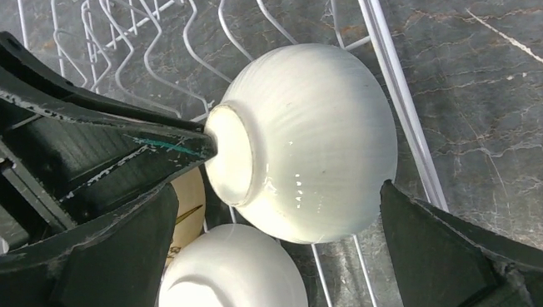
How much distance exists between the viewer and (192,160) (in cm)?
20.0

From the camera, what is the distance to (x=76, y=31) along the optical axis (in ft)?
1.40

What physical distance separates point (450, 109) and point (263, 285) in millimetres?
162

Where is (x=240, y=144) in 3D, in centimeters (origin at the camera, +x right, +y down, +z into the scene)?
(-1.5, -0.5, 17.8)

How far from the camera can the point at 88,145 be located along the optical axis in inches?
7.01

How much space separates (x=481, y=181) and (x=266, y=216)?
0.439 ft

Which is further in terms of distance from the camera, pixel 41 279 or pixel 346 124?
pixel 346 124

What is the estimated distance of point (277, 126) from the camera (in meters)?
0.17

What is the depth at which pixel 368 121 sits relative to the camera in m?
0.17

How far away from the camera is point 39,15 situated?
0.47 m

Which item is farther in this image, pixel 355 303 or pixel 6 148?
pixel 355 303

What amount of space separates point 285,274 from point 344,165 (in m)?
0.11

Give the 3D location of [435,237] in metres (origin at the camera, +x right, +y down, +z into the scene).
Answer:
(0.044, 0.023, 0.095)

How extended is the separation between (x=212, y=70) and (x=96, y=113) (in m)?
0.15

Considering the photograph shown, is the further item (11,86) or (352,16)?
(352,16)

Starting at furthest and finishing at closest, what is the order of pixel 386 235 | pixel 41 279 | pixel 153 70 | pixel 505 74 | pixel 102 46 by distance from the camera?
pixel 102 46
pixel 153 70
pixel 505 74
pixel 386 235
pixel 41 279

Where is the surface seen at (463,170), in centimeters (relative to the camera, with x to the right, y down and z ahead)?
(11.9, 1.0, 21.9)

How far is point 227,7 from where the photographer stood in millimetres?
313

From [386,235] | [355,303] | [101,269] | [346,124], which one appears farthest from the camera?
[355,303]

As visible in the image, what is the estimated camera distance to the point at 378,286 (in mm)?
245

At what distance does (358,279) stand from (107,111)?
0.640 ft

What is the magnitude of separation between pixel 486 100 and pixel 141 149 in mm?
201

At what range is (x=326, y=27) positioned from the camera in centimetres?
26.5
